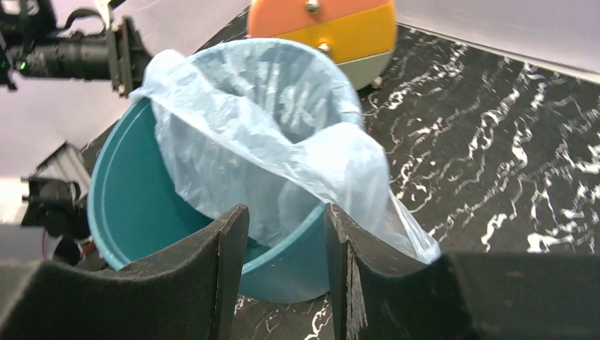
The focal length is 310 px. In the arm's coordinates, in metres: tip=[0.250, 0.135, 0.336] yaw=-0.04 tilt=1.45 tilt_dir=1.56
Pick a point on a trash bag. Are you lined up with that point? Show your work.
Trash bag: pixel (267, 148)
Where the gripper would land if lowered straight down: (363, 309)
Gap right in the image ≈ -0.023 m
Gap up in the image ≈ 0.065 m
Image right, in the arm's axes = (cos(yaw), sin(yaw)) = (cos(-0.04), sin(-0.04)) = (0.999, -0.040)
Image up, in the arm's axes = (-sin(yaw), cos(yaw)) = (0.040, 0.999)
Move = gap right × image right + gap up × image up = -0.023 × (0.999, -0.040) + 0.065 × (0.040, 0.999) = (-0.020, 0.066) m
Target = tip + move = (0.250, 0.135) + (-0.020, 0.066) = (0.230, 0.201) m
Length of the move = √((-0.020)² + 0.066²) = 0.069 m
Lined up (within 0.02 m)? 0.069 ≥ 0.02, so no
